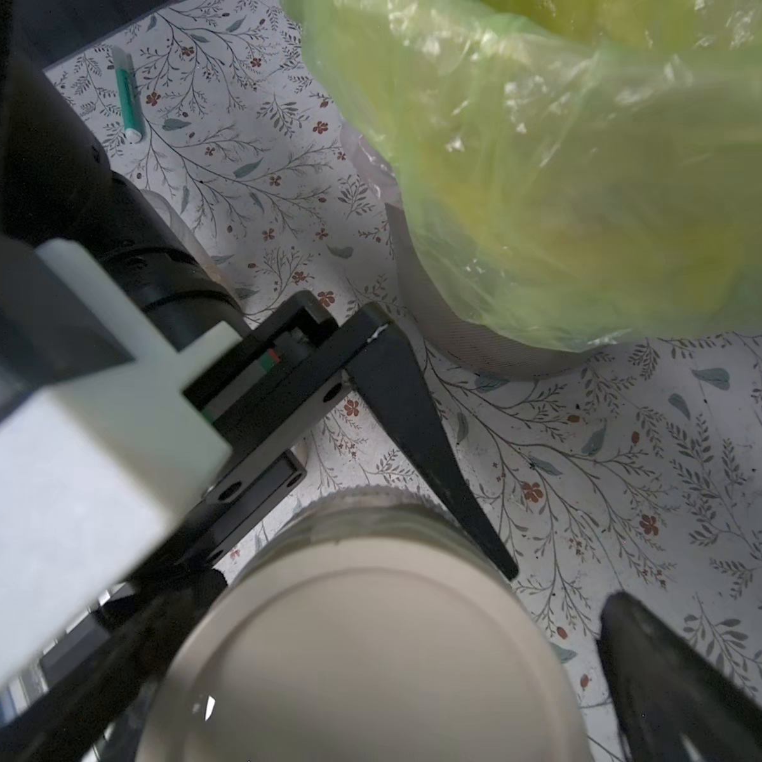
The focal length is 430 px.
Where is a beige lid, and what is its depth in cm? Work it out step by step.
Location: (454, 691)
Endpoints: (181, 649), (551, 649)
Size in pixels = 551 - 181 = 370 px
Real size ~ 6.9 cm
Distance from the camera = focal length * real size / size in pixels = 430 * 6.9 / 370 = 8.0 cm
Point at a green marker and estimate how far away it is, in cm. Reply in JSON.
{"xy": [133, 120], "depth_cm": 48.4}
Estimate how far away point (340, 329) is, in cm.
12.4
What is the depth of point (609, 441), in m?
0.353
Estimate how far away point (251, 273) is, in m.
0.421
